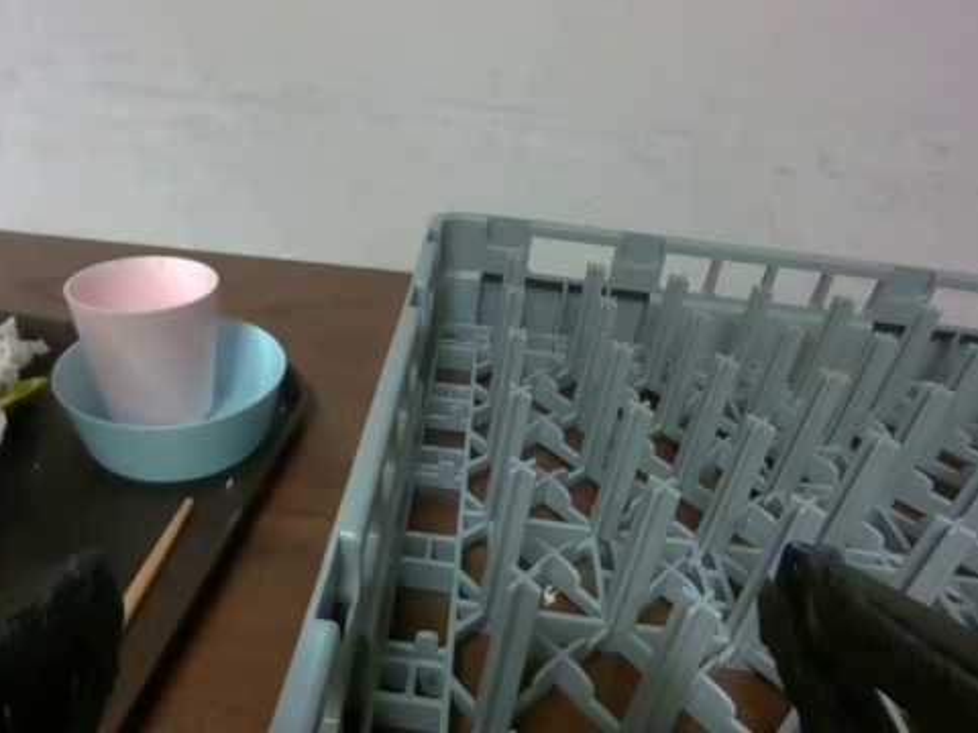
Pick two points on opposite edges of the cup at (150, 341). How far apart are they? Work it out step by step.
Actual size ~ 6.3 cm
Edge pixels: (80, 341), (214, 341)
Size in the image = 214 - 80 = 134 px
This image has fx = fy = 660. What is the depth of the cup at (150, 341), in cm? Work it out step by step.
Depth = focal length * actual size / size in the image = 660 * 6.3 / 134 = 31.0 cm
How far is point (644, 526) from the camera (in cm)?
24.7
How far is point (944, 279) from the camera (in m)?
0.45
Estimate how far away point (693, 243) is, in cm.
45.9
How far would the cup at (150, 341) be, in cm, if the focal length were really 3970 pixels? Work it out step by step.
Depth = focal length * actual size / size in the image = 3970 * 6.3 / 134 = 186.6 cm
